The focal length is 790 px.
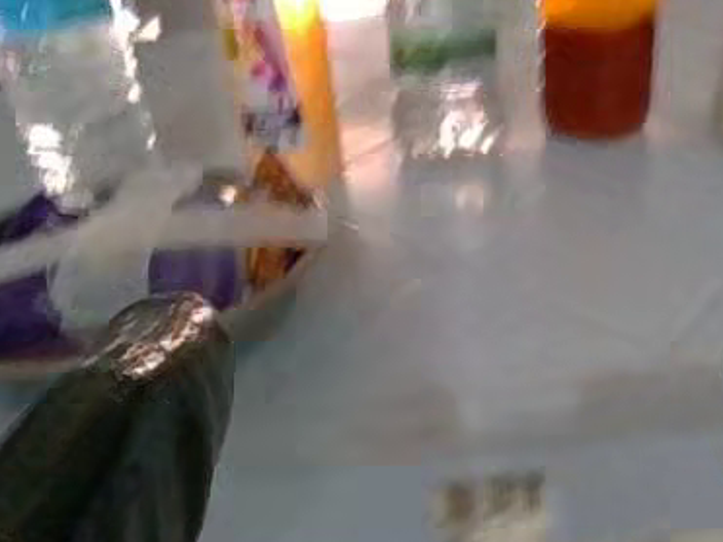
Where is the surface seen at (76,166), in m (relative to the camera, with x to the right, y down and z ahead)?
(-0.129, -0.047, 0.370)

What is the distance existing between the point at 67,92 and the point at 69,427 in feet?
1.03

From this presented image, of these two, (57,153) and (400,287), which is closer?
(400,287)

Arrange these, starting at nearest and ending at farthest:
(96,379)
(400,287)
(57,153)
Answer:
(96,379)
(400,287)
(57,153)

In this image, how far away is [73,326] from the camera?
25.0cm

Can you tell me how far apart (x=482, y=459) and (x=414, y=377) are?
0.134 ft

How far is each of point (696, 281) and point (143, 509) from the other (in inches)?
9.35

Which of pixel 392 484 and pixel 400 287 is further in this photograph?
pixel 400 287

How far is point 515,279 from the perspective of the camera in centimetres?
28.6

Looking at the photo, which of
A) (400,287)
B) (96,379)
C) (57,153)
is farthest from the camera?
(57,153)

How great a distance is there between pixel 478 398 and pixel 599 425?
3.6cm

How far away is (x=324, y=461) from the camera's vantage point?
0.709 ft

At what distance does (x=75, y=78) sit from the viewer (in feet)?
1.15

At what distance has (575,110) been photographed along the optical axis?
15.52 inches

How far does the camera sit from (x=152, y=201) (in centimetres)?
26.9

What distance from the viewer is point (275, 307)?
26.0cm

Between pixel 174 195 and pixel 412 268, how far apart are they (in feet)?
0.30

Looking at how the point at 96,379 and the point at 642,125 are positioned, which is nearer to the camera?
the point at 96,379

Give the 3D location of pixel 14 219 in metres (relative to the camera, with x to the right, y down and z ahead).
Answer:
(-0.135, -0.020, 0.320)

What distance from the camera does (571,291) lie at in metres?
0.27

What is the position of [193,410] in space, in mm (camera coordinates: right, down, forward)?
(-18, 15, 86)

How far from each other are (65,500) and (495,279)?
238 millimetres

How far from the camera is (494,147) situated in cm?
39.2
